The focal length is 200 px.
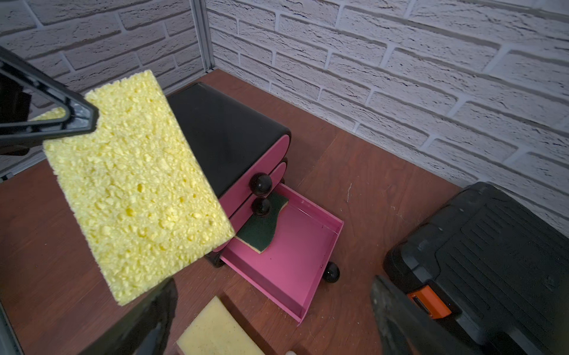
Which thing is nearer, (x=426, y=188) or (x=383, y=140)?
(x=426, y=188)

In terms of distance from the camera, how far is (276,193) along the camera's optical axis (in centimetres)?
40.8

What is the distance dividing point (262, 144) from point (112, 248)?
0.186 metres

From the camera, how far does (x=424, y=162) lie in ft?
1.656

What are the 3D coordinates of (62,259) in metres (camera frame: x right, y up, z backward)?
(-0.363, -0.137, -0.342)

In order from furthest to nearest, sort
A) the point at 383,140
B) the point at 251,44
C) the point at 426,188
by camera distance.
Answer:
the point at 251,44 → the point at 383,140 → the point at 426,188

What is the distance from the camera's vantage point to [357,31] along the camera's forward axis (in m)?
0.427

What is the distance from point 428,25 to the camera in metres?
0.361

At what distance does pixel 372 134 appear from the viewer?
53.9 cm

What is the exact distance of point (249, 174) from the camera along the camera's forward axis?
0.832ft

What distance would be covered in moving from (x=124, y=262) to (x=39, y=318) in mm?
334

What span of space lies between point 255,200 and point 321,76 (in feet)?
1.273

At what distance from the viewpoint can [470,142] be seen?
0.428 metres

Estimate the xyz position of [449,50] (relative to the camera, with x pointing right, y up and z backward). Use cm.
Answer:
(32.1, 21.2, -36.5)

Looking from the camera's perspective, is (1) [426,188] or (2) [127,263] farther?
(1) [426,188]

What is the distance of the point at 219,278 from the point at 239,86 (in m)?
0.561

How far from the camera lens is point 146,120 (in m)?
0.150
